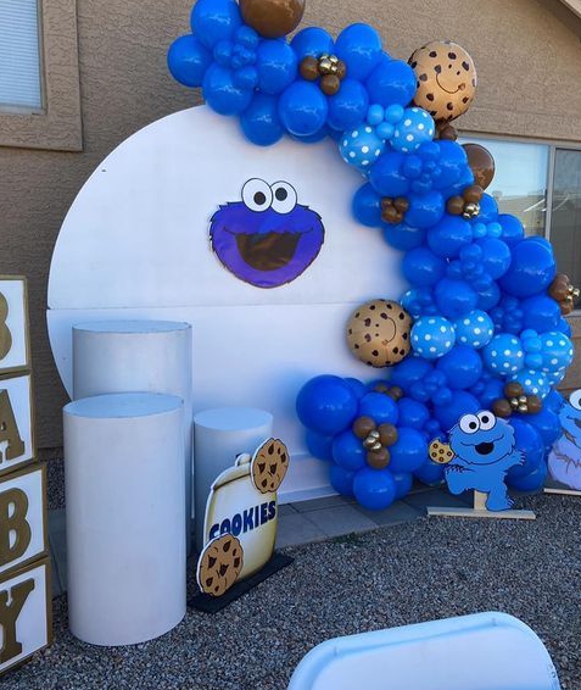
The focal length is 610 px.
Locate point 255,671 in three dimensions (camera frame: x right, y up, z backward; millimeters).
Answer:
(-138, -1281, -2445)

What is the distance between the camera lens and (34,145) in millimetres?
4159

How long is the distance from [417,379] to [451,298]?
1.86ft

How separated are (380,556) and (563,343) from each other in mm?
1876

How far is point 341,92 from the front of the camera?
3525 millimetres

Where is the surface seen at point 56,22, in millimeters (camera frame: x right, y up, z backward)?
(-1580, 2178, -4107)

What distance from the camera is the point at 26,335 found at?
2378 millimetres

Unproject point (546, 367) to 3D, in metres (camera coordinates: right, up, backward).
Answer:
(1.70, -0.15, -4.05)

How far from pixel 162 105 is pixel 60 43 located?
785 millimetres

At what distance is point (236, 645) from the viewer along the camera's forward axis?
2.60 metres

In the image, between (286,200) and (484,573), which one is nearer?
(484,573)

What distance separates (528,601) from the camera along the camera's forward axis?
295 centimetres

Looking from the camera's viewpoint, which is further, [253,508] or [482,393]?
[482,393]

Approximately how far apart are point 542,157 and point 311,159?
3.62 m

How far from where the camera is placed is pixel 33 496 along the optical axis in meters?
2.43

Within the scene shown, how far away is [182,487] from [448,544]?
167 cm

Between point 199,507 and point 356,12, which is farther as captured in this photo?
point 356,12

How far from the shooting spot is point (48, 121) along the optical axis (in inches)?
164

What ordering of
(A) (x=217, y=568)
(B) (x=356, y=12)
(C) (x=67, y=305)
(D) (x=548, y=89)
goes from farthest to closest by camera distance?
(D) (x=548, y=89)
(B) (x=356, y=12)
(C) (x=67, y=305)
(A) (x=217, y=568)

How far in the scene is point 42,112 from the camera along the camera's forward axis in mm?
4203

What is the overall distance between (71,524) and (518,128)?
5.56m

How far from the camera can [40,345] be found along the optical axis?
4.43 metres

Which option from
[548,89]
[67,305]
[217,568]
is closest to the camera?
[217,568]
